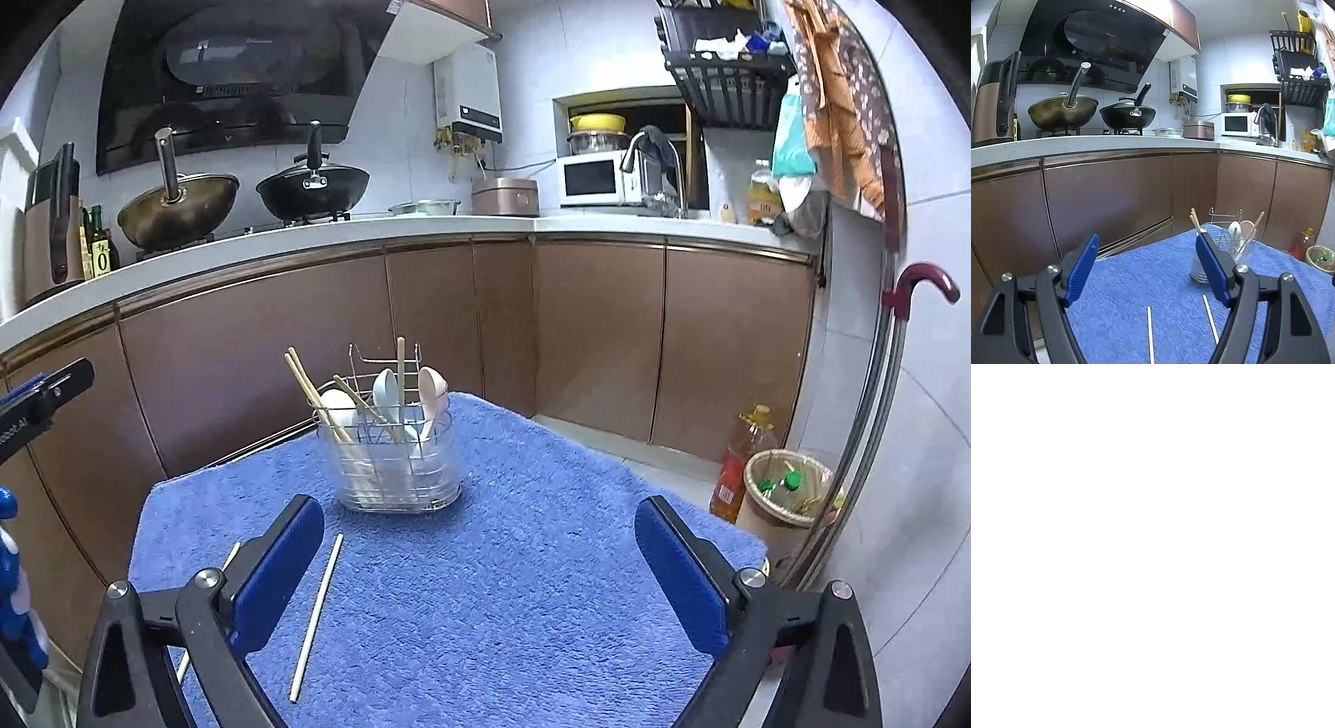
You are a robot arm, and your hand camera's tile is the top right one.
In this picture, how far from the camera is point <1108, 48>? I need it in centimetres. 74.9 cm
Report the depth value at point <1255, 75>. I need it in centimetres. 129.7 cm
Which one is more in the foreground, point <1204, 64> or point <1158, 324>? point <1158, 324>
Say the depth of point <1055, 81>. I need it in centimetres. 77.0 cm
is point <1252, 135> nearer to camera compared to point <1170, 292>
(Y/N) N
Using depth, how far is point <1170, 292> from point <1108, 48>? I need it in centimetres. 114.7 cm
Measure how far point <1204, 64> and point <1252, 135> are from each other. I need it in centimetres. 101.1 cm
